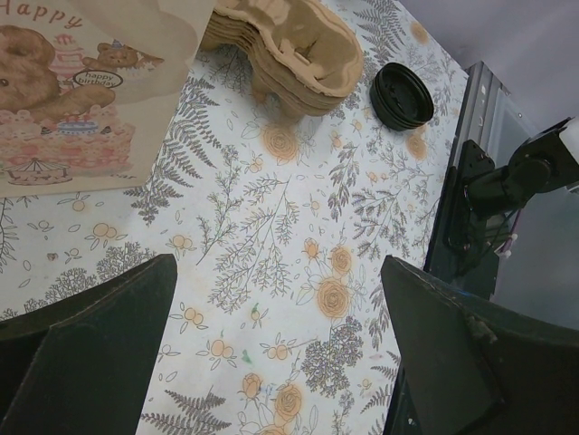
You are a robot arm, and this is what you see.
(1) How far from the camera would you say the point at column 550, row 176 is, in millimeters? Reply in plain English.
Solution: Approximately 406mm.
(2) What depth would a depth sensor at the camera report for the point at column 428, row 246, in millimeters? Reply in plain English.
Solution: Looks like 454mm.
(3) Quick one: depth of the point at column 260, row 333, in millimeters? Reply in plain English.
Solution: Roughly 314mm.
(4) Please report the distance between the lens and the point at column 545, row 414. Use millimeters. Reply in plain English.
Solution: Maybe 62mm.
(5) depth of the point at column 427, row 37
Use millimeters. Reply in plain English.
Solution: That's 577mm.
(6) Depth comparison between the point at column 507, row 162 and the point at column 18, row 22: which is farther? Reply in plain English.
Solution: The point at column 507, row 162 is farther.
